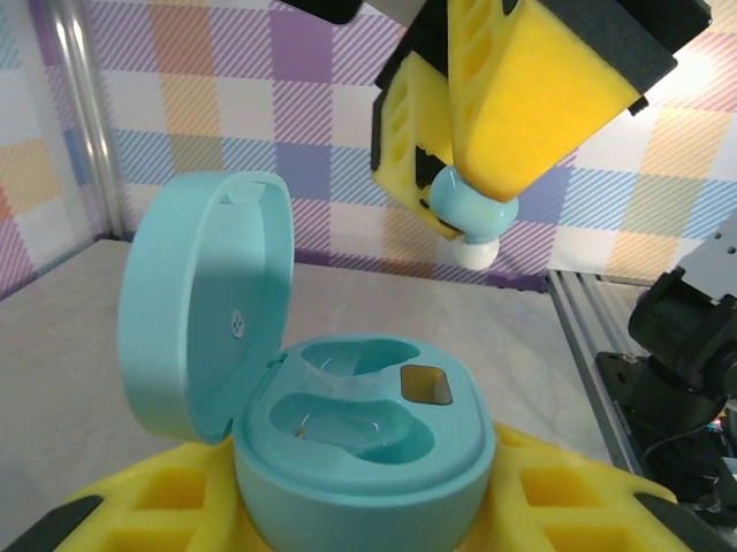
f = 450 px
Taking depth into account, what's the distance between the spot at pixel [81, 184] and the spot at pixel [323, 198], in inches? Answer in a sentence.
Going straight from the spot at pixel [81, 184] to the spot at pixel [323, 198] covers 15.3 in.
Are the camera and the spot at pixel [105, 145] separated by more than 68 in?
No
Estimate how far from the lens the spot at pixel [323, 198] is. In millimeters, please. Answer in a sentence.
The camera is separated from the spot at pixel [323, 198] by 722 mm.
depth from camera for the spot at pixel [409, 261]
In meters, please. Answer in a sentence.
From the viewpoint of this photo, the spot at pixel [409, 261] is 0.749 m away.
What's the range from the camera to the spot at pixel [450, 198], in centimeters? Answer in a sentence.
The range from the camera to the spot at pixel [450, 198] is 10.2 cm.
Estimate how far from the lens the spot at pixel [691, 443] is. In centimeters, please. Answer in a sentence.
The spot at pixel [691, 443] sits 40.0 cm from the camera.
